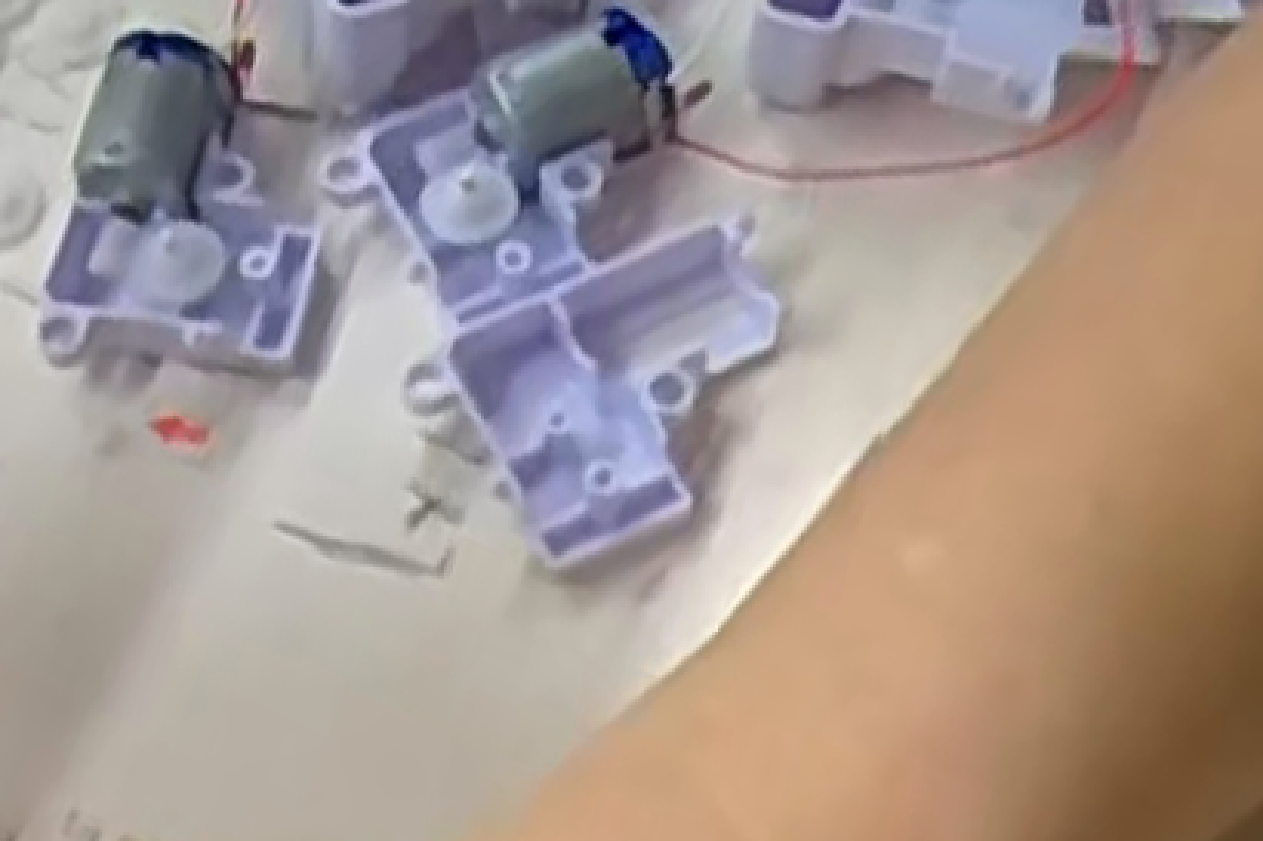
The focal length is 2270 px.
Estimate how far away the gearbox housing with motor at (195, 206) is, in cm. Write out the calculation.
Endpoints: (184, 33), (186, 363)
Physical size: about 4.7 cm
Size in the image = sqrt((186 - 184)^2 + (363 - 33)^2) = 330 px
Depth = focal length * physical size / size in the image = 2270 * 4.7 / 330 = 32.3 cm
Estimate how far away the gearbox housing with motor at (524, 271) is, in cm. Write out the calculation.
Endpoints: (479, 74), (679, 527)
Physical size: about 6.9 cm
Size in the image = sqrt((679 - 479)^2 + (527 - 74)^2) = 495 px
Depth = focal length * physical size / size in the image = 2270 * 6.9 / 495 = 31.6 cm
